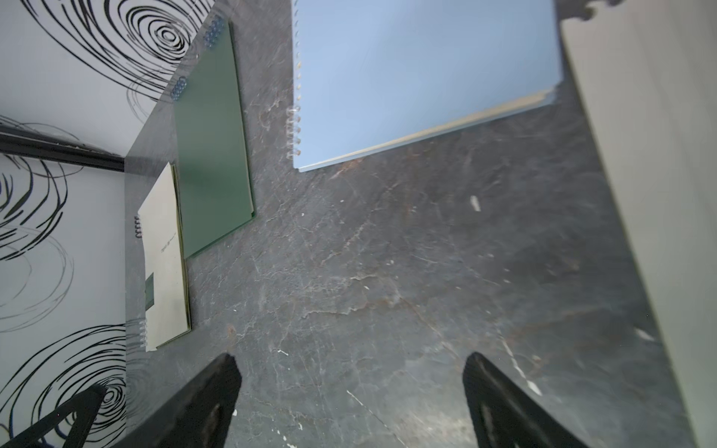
Q: For the TCP to reach the light blue notebook at (407, 70), what translation is needed in the TCP frame, in cm? Reply in plain English.
A: 4 centimetres right, 10 centimetres up and 14 centimetres forward in the hand's frame.
Q: quick check: the green cover at (215, 192) left or right of the tool tip
Reply in plain English.
A: My answer: left.
Q: Determine the left-right offset of the cream notebook at (168, 324) from the fingertips. Answer in cm. Reply in plain English.
A: Close to 29 centimetres left.
Q: Give me the depth of the green cover at (215, 192). Answer in cm. Reply in plain English.
A: About 33 centimetres.
